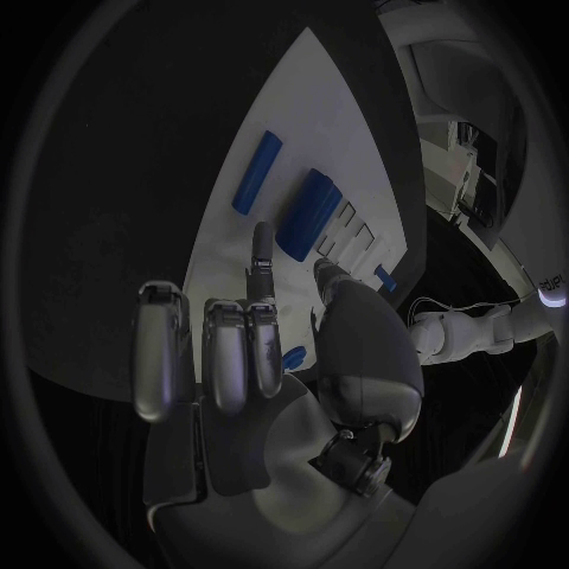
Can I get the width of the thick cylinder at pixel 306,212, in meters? 0.031 meters, roughly.
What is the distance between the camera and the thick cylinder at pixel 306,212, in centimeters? 11.9 centimeters, roughly.
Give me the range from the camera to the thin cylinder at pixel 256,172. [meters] 0.097 meters or so.
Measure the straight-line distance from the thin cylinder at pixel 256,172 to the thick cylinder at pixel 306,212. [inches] It comes to 1.8 inches.
